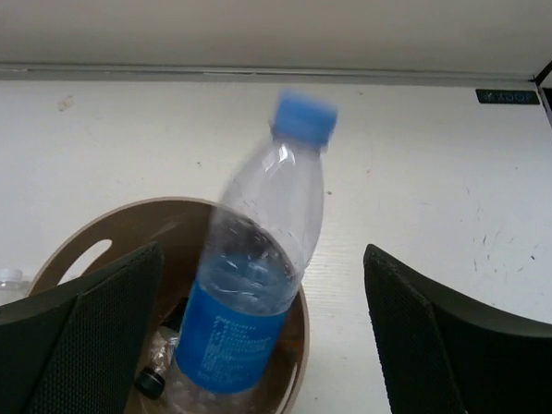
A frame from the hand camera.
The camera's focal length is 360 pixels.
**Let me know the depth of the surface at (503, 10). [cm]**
About 56.1 centimetres from the camera.

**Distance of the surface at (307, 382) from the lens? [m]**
About 0.439 metres.

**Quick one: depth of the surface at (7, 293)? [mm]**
435 millimetres from the camera.

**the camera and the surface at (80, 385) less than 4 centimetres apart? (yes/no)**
No.

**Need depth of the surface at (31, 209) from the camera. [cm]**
I'd say 53.2 centimetres.

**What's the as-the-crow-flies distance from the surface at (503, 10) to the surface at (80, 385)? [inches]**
Around 28.1 inches, point to point.

